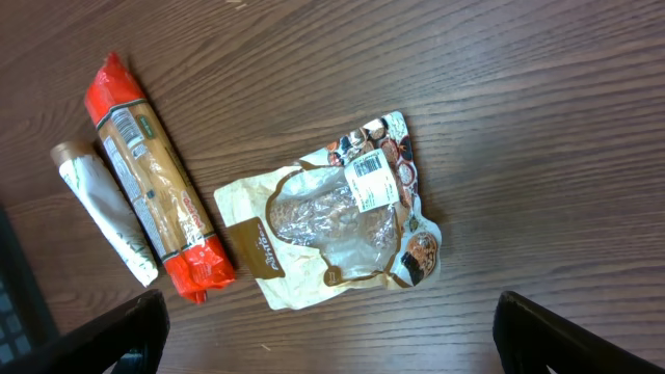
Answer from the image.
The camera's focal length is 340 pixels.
(1) Would a 3.5 inches advance of the TCP along its approach vector fall short of the packet located at column 330, row 232?
A) Yes
B) No
Solution: A
